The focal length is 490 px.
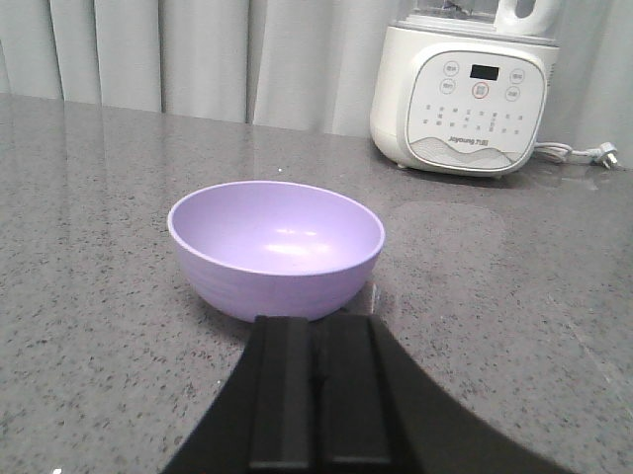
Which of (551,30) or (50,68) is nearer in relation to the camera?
(551,30)

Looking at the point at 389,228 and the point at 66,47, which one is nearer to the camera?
the point at 389,228

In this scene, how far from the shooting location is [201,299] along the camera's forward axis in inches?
12.57

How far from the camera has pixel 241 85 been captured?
74.8 cm

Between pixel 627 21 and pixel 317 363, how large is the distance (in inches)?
32.01

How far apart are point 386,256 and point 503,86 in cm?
27.4

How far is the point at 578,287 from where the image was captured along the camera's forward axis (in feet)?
1.280

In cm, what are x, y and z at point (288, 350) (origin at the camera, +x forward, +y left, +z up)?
(9.5, 0.5, -2.5)

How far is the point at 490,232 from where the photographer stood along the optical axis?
47.2 cm

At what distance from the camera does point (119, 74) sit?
74.7 cm

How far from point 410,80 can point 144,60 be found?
1.361 ft

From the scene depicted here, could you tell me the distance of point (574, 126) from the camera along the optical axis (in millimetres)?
755

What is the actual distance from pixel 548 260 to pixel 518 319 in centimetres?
11.7

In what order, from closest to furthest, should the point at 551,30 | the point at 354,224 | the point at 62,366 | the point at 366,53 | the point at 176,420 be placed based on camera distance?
1. the point at 176,420
2. the point at 62,366
3. the point at 354,224
4. the point at 551,30
5. the point at 366,53

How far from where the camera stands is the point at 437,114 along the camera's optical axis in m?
0.560

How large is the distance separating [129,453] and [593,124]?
2.558ft

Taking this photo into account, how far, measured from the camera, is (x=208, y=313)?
0.307 meters

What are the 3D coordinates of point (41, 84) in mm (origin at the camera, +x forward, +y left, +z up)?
(763, 423, 212)

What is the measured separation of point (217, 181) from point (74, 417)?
324 millimetres

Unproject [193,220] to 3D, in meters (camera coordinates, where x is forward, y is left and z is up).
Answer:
(0.324, 0.080, 0.000)

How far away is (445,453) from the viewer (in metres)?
0.064

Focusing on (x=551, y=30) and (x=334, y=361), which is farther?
(x=551, y=30)

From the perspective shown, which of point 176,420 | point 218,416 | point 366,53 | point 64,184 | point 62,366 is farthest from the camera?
point 366,53
